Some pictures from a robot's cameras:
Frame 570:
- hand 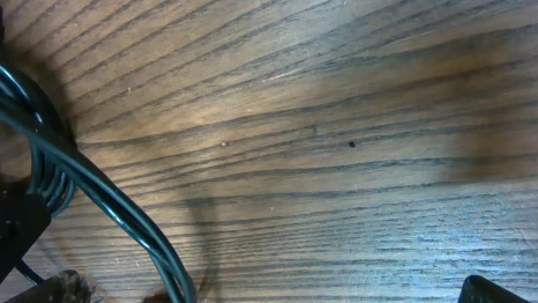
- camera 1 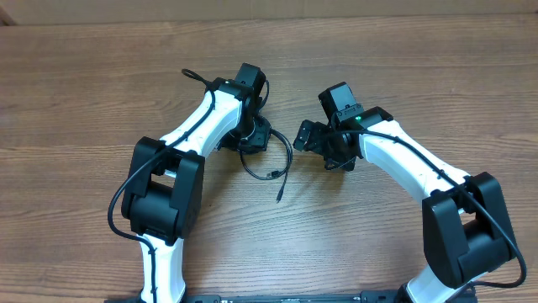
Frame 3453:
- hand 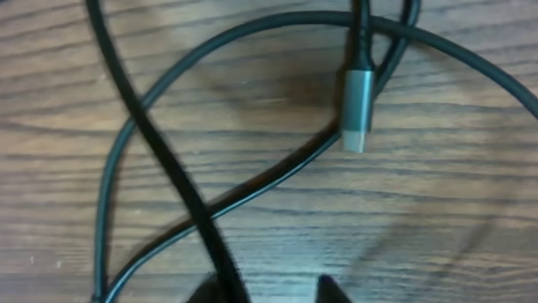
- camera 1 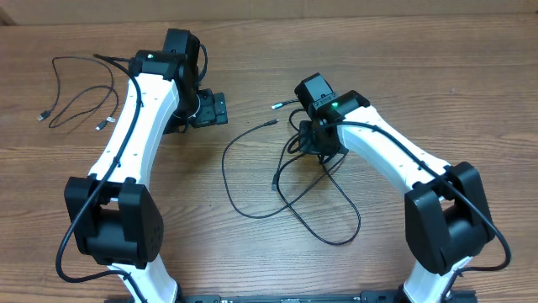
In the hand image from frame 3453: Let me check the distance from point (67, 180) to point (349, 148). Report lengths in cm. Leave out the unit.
11.8
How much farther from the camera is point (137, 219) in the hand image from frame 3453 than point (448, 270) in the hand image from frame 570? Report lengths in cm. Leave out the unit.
3.3
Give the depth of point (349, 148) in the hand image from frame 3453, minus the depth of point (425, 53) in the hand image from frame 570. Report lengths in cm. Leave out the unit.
3.0
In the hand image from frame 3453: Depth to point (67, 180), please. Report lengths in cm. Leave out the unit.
16.0
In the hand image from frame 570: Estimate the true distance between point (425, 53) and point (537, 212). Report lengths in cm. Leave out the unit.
6.0
